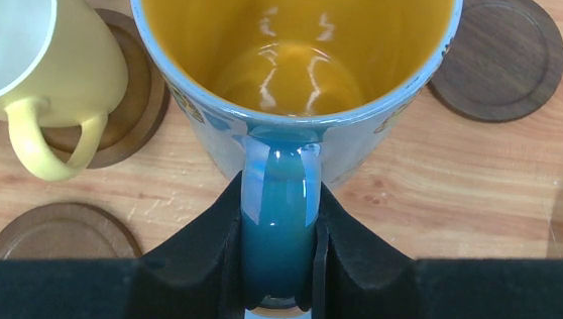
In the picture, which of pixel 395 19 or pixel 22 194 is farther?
pixel 22 194

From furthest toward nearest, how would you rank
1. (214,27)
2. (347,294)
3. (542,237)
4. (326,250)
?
(542,237), (214,27), (326,250), (347,294)

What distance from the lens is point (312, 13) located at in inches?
6.93

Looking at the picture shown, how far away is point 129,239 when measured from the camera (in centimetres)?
28.1

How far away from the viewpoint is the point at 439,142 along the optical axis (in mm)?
275

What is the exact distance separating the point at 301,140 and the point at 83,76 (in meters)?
0.165

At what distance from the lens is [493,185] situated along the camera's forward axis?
269 millimetres

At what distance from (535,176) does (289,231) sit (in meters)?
0.227

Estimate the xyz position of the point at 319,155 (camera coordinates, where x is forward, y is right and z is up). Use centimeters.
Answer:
(10.7, 0.9, 0.1)

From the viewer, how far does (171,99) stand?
0.294 meters

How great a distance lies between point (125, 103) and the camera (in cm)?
28.7

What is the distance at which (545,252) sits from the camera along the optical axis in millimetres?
262

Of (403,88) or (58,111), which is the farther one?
(58,111)

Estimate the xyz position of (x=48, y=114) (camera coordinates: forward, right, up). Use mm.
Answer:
(222, -119, 23)

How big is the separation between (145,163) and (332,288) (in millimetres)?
229

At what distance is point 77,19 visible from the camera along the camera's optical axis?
20.8 cm

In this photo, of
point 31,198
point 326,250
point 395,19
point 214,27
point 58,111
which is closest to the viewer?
point 326,250

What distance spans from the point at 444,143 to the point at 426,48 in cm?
17.4

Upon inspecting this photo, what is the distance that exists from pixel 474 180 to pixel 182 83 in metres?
0.224

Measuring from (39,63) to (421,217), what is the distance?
223mm

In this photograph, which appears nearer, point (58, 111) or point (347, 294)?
point (347, 294)

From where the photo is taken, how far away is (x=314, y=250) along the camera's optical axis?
0.105 m

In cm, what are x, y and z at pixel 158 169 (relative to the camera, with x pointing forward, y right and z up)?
(29.0, -8.1, -0.6)
